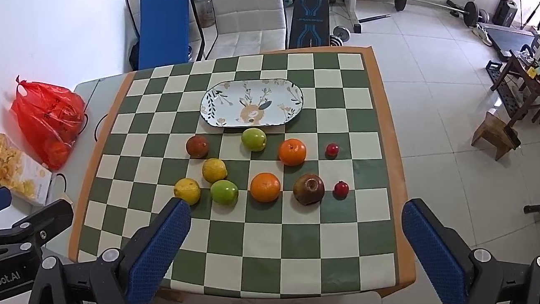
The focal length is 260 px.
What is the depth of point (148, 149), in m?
0.628
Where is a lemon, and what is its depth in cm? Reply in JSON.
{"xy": [187, 190], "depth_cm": 51.0}
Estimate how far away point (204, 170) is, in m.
0.547
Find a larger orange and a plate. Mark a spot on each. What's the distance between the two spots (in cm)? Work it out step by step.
Larger orange: pixel (266, 186), depth ≈ 52.3 cm
Plate: pixel (263, 102), depth ≈ 69.1 cm
Difference in the image plane ≈ 19.3 cm
Depth difference = 69.1 - 52.3 = 16.8 cm
Distance = sqrt(difference in the image plane^2 + depth difference^2) = sqrt(19.3^2 + 16.8^2) = 25.6 cm
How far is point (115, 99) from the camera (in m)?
0.745
